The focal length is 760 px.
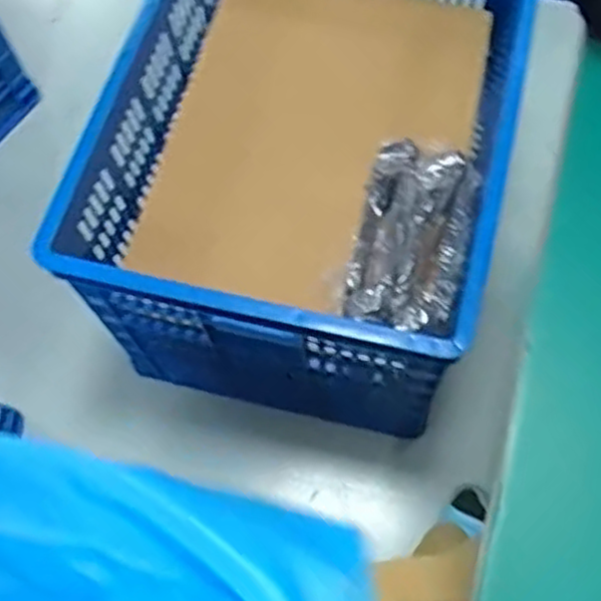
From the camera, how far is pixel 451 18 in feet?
3.458

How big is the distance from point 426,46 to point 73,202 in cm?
54.4

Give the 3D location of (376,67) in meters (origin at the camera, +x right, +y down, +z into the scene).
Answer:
(0.110, -0.337, 1.085)

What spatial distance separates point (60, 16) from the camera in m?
1.546

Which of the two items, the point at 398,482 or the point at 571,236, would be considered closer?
the point at 571,236

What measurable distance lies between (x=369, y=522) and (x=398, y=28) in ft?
2.333

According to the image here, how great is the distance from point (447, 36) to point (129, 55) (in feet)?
1.477

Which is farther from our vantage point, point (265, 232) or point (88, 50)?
point (88, 50)

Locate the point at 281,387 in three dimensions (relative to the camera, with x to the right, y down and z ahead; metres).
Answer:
(-0.025, 0.122, 1.068)

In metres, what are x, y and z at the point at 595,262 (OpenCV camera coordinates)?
(0.180, -0.023, 0.450)

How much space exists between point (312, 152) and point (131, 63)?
313 mm

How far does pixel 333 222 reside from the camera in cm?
114.8

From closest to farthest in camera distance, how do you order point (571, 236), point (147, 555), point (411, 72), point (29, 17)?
point (147, 555) < point (571, 236) < point (411, 72) < point (29, 17)

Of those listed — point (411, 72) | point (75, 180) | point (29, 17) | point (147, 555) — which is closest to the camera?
point (147, 555)

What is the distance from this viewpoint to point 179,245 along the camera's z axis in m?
1.137

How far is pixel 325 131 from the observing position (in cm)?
112.1

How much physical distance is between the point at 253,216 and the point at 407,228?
0.325m

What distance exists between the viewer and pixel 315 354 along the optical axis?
36.09 inches

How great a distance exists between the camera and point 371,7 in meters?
1.045

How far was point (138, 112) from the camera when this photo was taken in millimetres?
969

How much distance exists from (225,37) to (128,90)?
0.202m

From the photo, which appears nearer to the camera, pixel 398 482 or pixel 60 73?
pixel 398 482

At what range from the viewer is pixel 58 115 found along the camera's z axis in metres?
1.662
